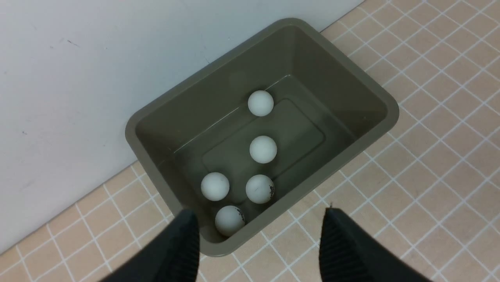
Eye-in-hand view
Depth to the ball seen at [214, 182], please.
47.7 centimeters
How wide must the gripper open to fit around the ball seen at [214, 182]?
3.9 centimeters
